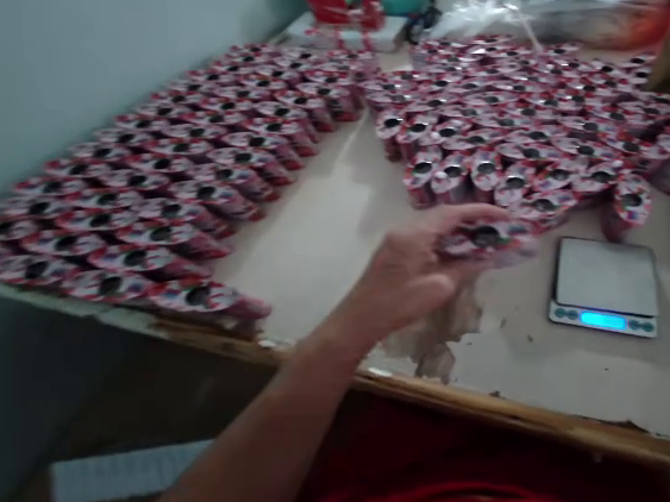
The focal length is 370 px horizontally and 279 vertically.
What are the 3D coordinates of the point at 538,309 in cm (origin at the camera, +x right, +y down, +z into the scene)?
(20.8, 8.8, 37.1)

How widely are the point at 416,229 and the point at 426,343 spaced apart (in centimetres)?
20.3

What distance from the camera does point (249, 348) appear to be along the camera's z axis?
1.550 feet

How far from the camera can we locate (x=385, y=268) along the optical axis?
26.4cm

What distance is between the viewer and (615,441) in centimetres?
29.8

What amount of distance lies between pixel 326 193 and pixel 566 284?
352 mm

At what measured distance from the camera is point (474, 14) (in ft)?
1.815

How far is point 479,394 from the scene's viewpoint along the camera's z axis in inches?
14.34

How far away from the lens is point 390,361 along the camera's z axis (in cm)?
40.7

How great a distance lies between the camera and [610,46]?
0.532 meters

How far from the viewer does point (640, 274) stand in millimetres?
336

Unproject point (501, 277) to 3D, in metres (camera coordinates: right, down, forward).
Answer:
(0.178, 0.045, 0.394)

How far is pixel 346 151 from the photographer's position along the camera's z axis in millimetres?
576

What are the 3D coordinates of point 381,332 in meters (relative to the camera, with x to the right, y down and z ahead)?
(0.032, 0.070, 0.266)
